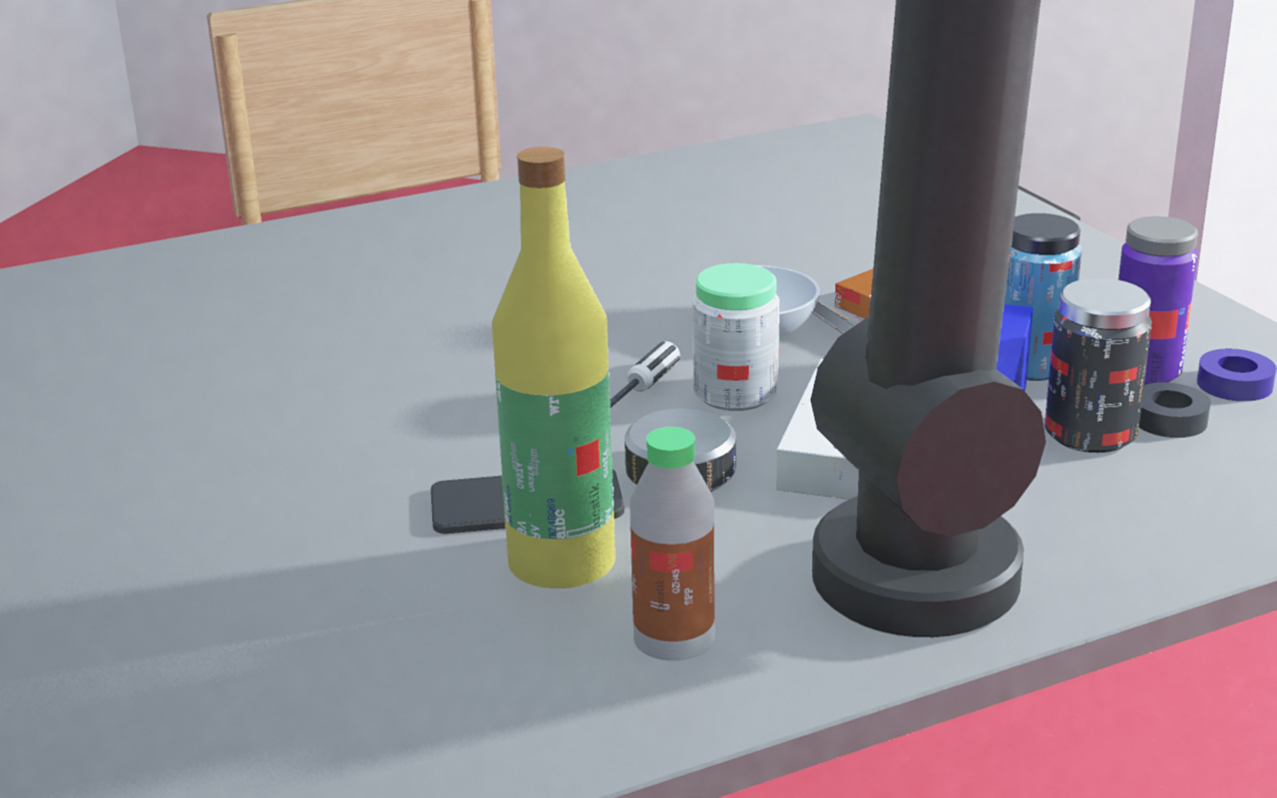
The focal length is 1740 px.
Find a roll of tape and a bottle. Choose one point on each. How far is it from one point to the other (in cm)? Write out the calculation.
Roll of tape: at (1173, 410), depth ~ 137.2 cm
Bottle: at (553, 395), depth ~ 113.3 cm
Gap in the image plane ~ 47.7 cm
Depth gap = 137.2 - 113.3 = 23.9 cm
Straight-line distance = sqrt(gap in the image plane**2 + depth gap**2) = sqrt(47.7**2 + 23.9**2) = 53.4 cm
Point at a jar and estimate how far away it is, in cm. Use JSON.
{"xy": [1167, 283], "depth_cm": 140.3}
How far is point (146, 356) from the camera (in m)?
1.547
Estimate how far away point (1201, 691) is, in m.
2.400
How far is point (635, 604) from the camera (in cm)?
112.4
